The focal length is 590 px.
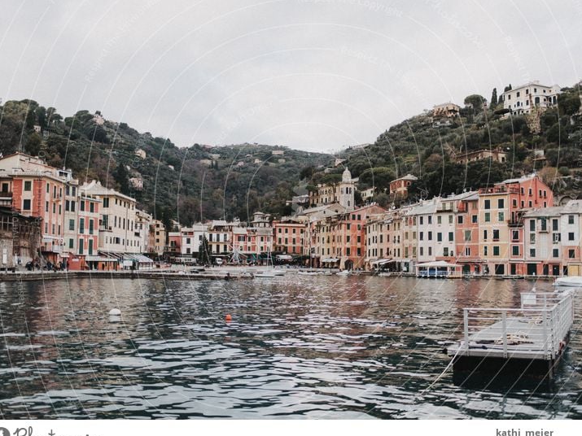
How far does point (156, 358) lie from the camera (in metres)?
16.7

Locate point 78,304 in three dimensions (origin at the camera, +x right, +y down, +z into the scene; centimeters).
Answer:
(-1200, 490, 3325)

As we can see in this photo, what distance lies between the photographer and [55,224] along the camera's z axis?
227 feet

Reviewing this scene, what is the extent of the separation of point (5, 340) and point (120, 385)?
27.1ft

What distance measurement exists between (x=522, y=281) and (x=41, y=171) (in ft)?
185

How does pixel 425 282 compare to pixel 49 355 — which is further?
pixel 425 282

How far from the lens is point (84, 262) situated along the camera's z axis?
73.9m

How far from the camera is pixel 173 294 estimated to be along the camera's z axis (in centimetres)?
4536

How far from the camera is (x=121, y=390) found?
1277 cm

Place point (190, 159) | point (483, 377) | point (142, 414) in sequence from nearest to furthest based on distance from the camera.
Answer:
point (142, 414)
point (483, 377)
point (190, 159)

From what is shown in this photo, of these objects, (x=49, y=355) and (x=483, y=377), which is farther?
(x=49, y=355)

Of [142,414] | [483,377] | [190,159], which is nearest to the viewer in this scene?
[142,414]

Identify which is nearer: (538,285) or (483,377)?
(483,377)

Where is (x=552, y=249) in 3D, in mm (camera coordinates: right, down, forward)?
(32247, 3869, 71927)

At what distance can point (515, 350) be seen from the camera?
14.6 metres

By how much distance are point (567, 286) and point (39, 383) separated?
181ft

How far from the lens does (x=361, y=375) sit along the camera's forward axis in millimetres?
14464

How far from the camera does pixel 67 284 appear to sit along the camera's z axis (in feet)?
172

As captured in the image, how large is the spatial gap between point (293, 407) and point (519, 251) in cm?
6961

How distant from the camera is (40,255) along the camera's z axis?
64.7 metres

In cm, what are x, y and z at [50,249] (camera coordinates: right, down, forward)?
(-2752, 358, 6734)

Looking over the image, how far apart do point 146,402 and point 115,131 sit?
34520mm

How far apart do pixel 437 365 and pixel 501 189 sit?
64895 mm
